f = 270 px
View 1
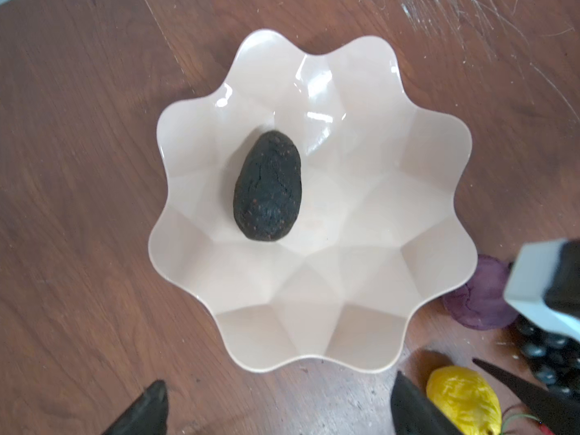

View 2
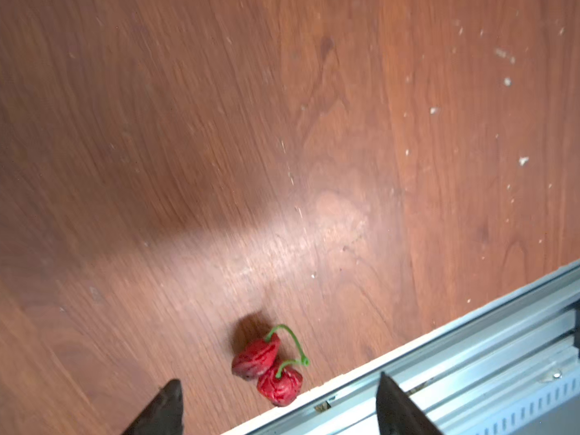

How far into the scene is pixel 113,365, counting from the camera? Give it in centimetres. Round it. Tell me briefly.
In this image, the depth of pixel 113,365 is roughly 16 cm.

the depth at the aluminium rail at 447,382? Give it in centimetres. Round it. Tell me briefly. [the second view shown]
Relative to the camera, the aluminium rail at 447,382 sits at a depth of 25 cm.

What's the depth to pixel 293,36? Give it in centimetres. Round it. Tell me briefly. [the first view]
Pixel 293,36 has a depth from the camera of 29 cm.

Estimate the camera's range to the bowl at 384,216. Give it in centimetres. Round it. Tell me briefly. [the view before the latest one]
Measured from the camera, the bowl at 384,216 is 24 cm away.

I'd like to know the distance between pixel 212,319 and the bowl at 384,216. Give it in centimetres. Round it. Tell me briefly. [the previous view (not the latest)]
The estimated distance from the bowl at 384,216 to pixel 212,319 is 18 cm.

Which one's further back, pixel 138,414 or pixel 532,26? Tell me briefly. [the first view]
Seen from the camera, of pixel 138,414 and pixel 532,26 the further one is pixel 532,26.

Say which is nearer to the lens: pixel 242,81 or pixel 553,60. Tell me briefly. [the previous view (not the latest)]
Of pixel 553,60 and pixel 242,81, the one nearer the lens is pixel 242,81.

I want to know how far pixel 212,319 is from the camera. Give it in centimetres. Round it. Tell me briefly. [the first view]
Pixel 212,319 has a depth from the camera of 25 cm.

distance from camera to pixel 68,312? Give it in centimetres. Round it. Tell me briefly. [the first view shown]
The camera sees pixel 68,312 at a depth of 24 cm.

